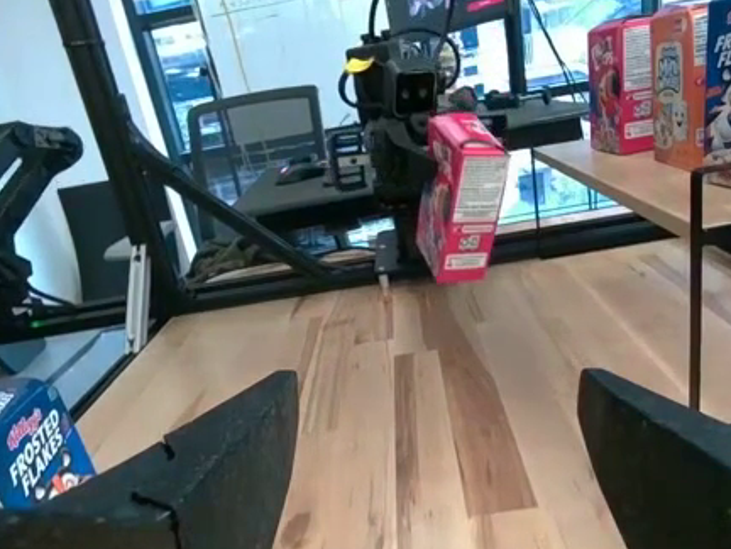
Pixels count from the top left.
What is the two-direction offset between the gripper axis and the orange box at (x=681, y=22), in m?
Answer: 0.208 right, 0.105 up
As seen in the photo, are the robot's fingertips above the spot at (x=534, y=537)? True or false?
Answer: true
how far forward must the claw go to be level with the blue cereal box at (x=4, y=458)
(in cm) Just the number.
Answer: 14.3
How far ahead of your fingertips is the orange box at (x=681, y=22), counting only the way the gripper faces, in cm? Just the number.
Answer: 36.7
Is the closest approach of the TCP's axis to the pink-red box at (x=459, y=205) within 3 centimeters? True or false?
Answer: false
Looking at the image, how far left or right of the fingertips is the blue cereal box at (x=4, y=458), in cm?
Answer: 21.7 left
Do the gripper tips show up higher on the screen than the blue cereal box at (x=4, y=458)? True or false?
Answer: true
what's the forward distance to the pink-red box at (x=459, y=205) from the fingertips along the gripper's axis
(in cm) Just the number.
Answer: 33.3
